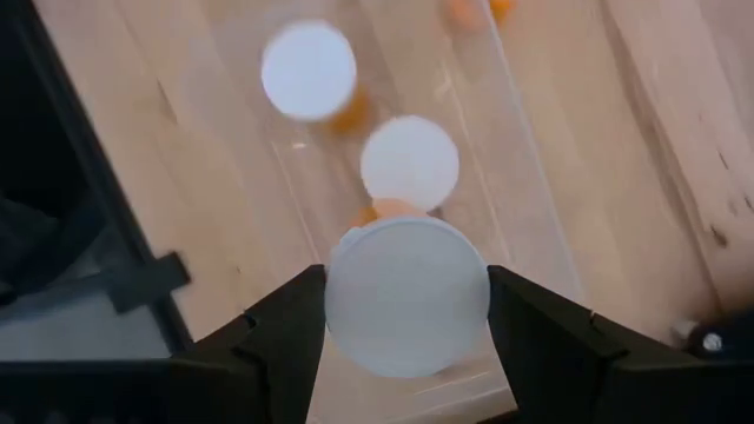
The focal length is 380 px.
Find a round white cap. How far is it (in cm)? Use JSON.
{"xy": [407, 289], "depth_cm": 10.0}
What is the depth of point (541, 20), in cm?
23.0
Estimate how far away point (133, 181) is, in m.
0.261
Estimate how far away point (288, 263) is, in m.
0.259
